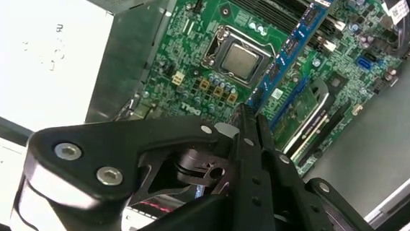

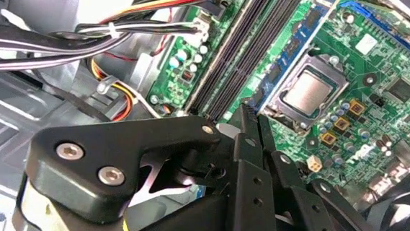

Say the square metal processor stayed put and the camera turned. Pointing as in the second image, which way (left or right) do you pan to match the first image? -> right
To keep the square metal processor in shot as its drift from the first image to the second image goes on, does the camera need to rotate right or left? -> right
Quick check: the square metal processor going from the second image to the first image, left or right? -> left
